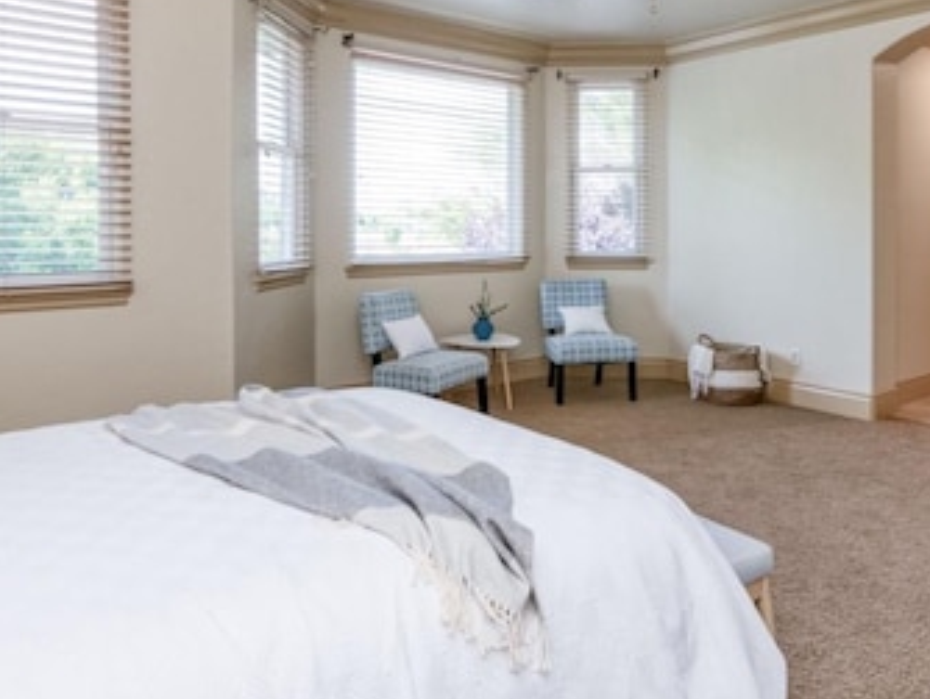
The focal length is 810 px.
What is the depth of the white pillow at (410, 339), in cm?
521.5
